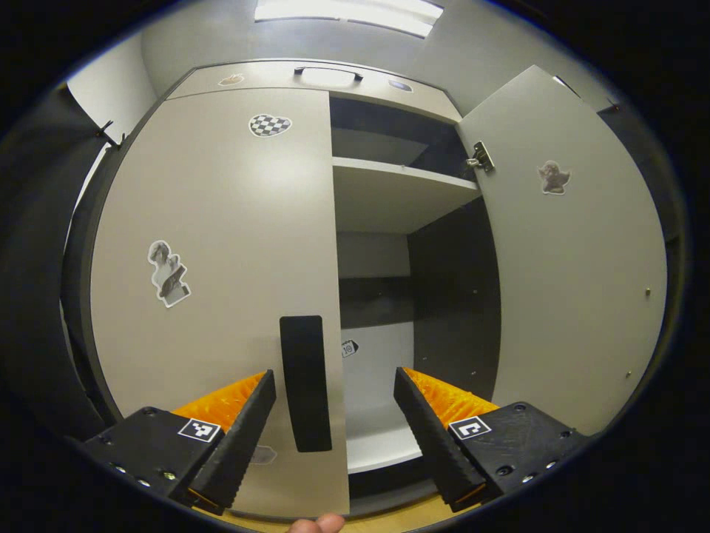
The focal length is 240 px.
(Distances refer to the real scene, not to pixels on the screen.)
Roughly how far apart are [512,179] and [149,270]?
398 mm

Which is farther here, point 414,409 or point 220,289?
point 220,289

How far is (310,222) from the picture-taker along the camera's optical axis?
0.189 meters

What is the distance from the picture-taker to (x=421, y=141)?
0.365m

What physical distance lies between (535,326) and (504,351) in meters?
0.067

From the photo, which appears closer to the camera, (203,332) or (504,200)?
(203,332)

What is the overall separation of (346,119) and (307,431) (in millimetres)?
435

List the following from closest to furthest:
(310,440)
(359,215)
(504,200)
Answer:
(310,440) → (504,200) → (359,215)

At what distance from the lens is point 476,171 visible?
287 millimetres

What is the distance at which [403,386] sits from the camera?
12.6cm

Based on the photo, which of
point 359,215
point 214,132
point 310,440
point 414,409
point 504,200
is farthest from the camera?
point 359,215

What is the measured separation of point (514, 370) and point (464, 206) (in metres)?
0.285

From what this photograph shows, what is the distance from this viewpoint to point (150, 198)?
0.473 ft

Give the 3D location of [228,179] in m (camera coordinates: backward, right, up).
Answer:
(-0.172, -0.109, 0.087)

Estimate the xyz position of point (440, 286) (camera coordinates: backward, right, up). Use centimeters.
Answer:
(-40.9, 15.6, -4.1)

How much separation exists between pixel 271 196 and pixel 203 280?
0.313ft

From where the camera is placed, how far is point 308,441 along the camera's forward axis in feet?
0.416

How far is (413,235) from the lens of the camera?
0.491 metres

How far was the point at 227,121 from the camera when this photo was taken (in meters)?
0.182

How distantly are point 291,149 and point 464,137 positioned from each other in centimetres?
27.5

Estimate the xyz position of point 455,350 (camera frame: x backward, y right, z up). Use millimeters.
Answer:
(-359, 177, -163)

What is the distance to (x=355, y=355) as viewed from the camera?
0.452 m

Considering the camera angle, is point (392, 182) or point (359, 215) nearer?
point (392, 182)
